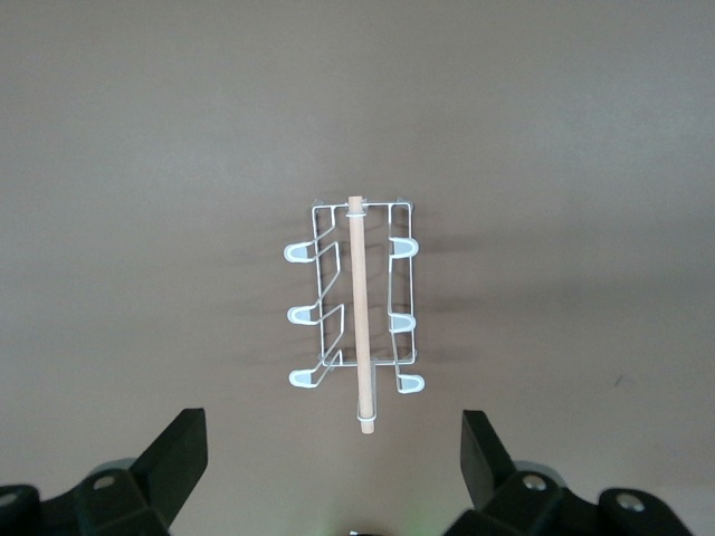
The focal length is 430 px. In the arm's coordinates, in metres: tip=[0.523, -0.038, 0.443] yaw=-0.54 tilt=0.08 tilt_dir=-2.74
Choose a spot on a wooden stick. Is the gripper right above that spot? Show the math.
Wooden stick: pixel (355, 200)
Going straight down, the gripper lands at: (362, 295)
Error right in the picture ≈ -0.005 m
Error up in the picture ≈ 0.092 m
Picture right, in the arm's axes = (cos(yaw), sin(yaw)) = (cos(-0.54), sin(-0.54)) = (0.858, -0.514)
Picture up, in the arm's axes = (-sin(yaw), cos(yaw)) = (0.514, 0.858)
Move = error right × picture right + error up × picture up = -0.005 × (0.858, -0.514) + 0.092 × (0.514, 0.858) = (0.043, 0.082) m
New position = tip + move = (0.523, -0.038) + (0.043, 0.082) = (0.566, 0.044) m
Distance to move = √(0.043² + 0.082²) = 0.093 m
Lined up (within 0.02 m)? 0.093 ≥ 0.02, so no
